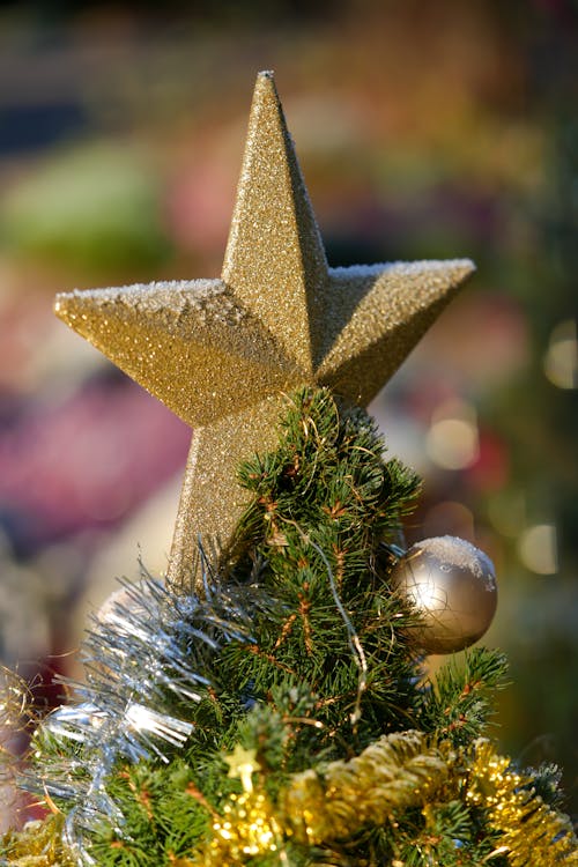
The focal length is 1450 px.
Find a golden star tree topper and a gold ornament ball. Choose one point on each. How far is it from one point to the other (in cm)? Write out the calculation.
Golden star tree topper: at (260, 332), depth ~ 52.2 cm
Gold ornament ball: at (447, 592), depth ~ 49.7 cm
Difference across the image ~ 11.2 cm
Depth difference = 52.2 - 49.7 = 2.5 cm
Distance = sqrt(difference across the image**2 + depth difference**2) = sqrt(11.2**2 + 2.5**2) = 11.5 cm
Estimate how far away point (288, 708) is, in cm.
43.6
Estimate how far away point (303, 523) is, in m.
0.50
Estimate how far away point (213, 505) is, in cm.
52.0
